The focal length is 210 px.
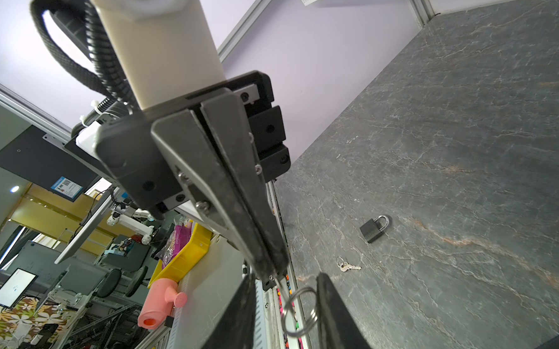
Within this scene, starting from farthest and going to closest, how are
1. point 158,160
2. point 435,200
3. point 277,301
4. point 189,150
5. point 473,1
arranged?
1. point 473,1
2. point 277,301
3. point 435,200
4. point 158,160
5. point 189,150

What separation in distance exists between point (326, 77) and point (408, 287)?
1.983 ft

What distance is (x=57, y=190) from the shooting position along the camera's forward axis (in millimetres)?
764

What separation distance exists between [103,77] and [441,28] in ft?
2.505

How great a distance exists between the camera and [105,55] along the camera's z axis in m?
0.112

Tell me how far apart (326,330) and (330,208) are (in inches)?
17.09

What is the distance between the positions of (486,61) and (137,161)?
58.8cm

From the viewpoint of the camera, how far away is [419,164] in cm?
37.8

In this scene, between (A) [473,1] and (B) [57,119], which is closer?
(A) [473,1]

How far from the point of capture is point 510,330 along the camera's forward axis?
20.8 cm

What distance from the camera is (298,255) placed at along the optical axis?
48.1cm

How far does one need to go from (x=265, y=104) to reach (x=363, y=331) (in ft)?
1.071

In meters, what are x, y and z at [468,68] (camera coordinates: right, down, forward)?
(0.387, -0.204, 0.412)

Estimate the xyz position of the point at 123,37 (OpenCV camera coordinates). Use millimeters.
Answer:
(-68, -56, 91)

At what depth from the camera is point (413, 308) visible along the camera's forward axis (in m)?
0.276

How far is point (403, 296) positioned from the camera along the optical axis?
29.0 centimetres

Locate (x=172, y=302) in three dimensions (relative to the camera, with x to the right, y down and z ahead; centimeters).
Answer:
(-37.9, 42.2, 78.1)

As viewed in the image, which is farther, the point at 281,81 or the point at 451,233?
the point at 281,81

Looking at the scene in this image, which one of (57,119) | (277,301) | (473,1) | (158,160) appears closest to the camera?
(158,160)

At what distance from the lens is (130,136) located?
0.103 meters

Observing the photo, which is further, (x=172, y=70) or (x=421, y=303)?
(x=421, y=303)

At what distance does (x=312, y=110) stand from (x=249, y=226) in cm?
70.8

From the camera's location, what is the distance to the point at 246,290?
0.083 m
